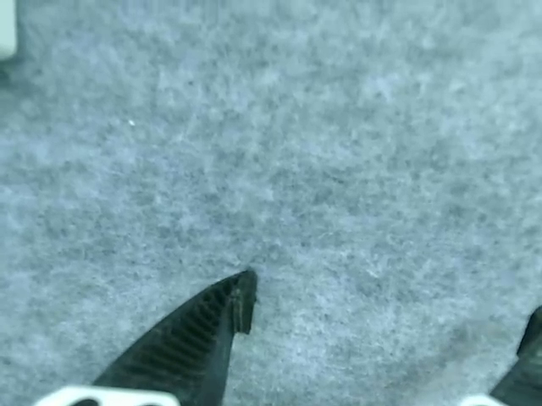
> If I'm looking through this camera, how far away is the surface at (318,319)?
12.1 cm
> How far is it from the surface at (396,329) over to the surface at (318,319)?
2.5 cm
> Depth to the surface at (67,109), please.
9.8 cm
